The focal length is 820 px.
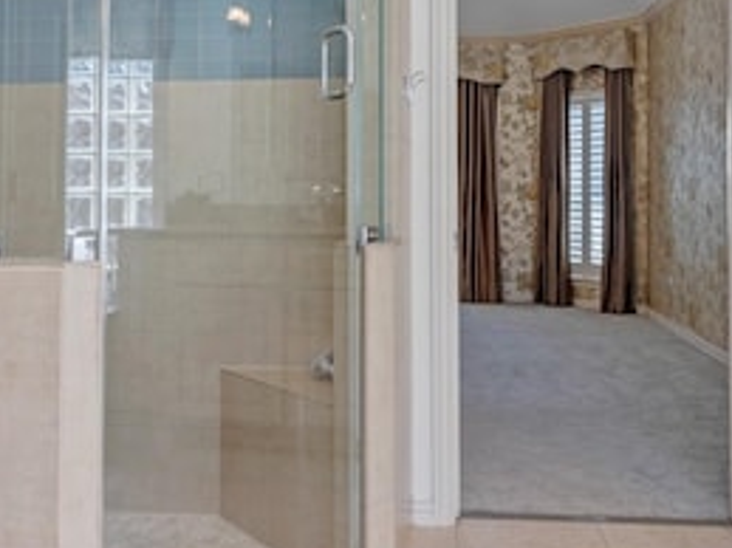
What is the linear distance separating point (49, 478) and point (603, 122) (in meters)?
6.40

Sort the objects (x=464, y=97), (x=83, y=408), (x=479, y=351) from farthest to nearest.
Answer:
(x=464, y=97) → (x=479, y=351) → (x=83, y=408)

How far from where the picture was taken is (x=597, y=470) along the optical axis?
3.18 meters

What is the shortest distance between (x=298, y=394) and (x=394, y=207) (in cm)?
58

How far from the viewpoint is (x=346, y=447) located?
2076 millimetres

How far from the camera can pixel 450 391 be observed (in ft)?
8.89

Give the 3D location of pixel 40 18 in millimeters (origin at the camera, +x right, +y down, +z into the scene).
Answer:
(-877, -695, 2167)

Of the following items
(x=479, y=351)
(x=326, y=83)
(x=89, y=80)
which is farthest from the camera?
(x=479, y=351)

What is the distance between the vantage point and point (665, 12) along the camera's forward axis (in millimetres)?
6194

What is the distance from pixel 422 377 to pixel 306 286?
57 centimetres

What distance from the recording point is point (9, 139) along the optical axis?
2.17 meters

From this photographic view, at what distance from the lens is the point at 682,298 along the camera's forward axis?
605cm

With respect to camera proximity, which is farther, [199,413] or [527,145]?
[527,145]

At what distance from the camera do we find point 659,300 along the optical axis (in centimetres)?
663

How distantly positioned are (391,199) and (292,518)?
2.81 feet

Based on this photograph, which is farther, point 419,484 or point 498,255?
point 498,255

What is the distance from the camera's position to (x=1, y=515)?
150cm

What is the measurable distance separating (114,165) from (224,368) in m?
0.74

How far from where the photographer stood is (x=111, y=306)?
1.84m

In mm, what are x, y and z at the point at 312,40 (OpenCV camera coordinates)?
(-162, -712, 2429)

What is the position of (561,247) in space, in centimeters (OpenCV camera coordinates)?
(177, -27, 744)

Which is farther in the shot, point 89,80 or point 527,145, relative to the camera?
point 527,145

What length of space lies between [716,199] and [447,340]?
10.9ft
